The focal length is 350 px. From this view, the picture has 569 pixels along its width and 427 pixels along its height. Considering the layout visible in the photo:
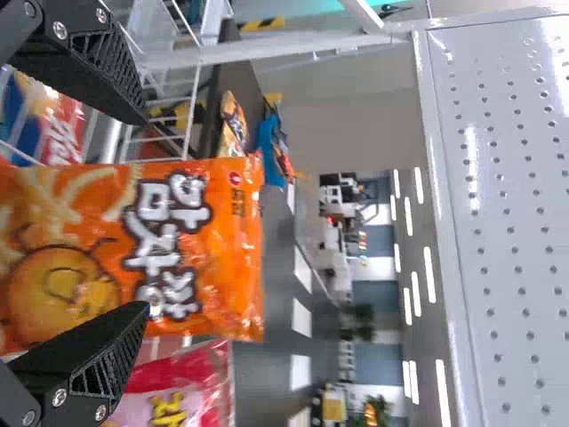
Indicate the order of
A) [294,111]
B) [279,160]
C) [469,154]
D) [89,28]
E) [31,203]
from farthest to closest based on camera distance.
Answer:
1. [294,111]
2. [279,160]
3. [469,154]
4. [31,203]
5. [89,28]

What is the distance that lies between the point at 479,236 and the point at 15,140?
402mm

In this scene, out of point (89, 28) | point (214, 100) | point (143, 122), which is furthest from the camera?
point (214, 100)

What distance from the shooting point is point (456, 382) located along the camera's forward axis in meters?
0.248

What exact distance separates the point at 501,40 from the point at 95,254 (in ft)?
1.373

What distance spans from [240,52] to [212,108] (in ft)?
2.334

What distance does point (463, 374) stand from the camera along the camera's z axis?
0.250 meters

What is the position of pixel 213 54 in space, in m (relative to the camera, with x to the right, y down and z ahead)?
(-0.090, -0.190, 0.421)

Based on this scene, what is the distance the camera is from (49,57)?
3.94 inches

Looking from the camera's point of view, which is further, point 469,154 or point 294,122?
point 294,122

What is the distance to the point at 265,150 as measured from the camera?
1.556 meters

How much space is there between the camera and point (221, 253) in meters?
0.289

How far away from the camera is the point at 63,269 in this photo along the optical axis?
0.250m

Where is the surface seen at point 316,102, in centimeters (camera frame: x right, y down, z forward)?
(15.7, -60.3, 193.8)

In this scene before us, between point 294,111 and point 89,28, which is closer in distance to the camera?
point 89,28

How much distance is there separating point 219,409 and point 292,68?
182.6 cm

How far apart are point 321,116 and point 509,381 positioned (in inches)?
74.27

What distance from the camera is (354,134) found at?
6.904 feet

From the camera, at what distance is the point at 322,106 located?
194.9cm

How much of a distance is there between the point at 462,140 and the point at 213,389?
11.80 inches

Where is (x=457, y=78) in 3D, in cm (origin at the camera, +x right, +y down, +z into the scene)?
(16.5, -13.0, 33.9)

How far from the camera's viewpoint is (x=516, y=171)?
0.296 meters

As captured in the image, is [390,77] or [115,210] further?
[390,77]
